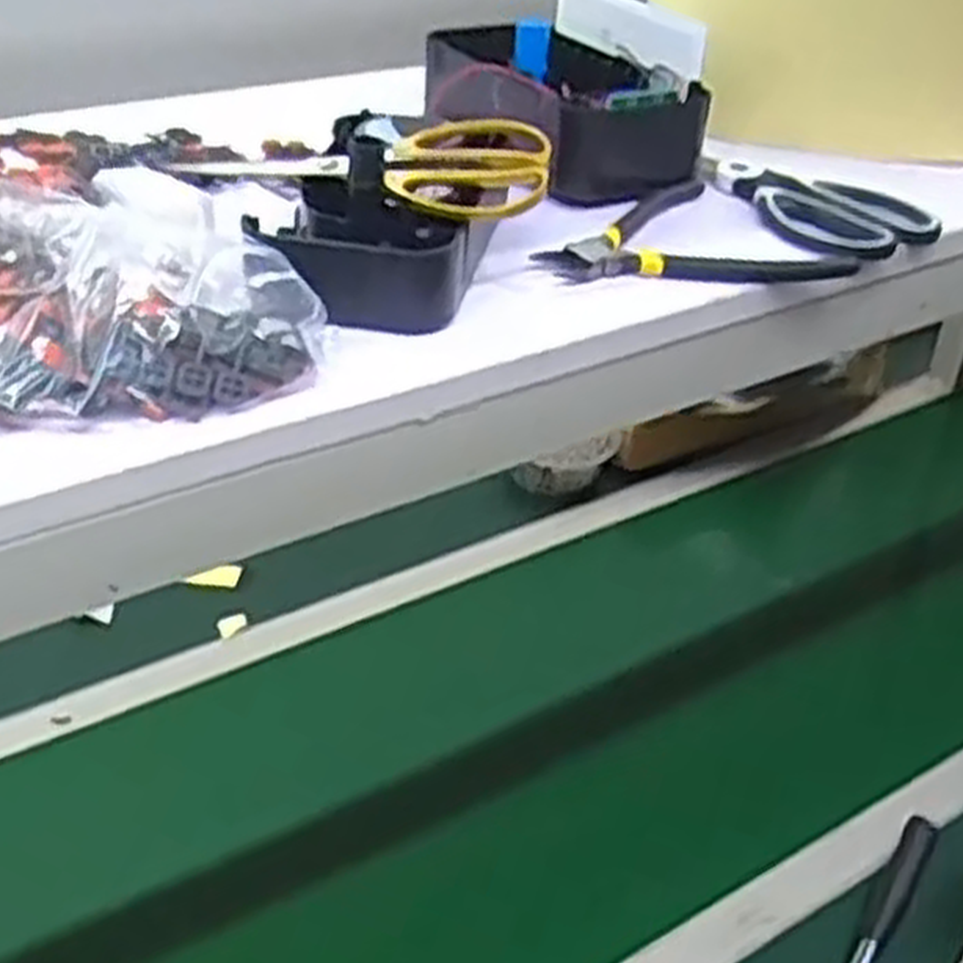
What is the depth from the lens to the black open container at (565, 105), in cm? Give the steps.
Opposite edges: (425, 72), (697, 165)
True span across the line of sight ≈ 16.7 cm
Apparent span = √((697 − 425)² + (165 − 72)²) = 287 px
Focal length ≈ 1210 px
Depth = focal length × true span ÷ apparent span = 1210 × 16.7 ÷ 287 = 70.4 cm
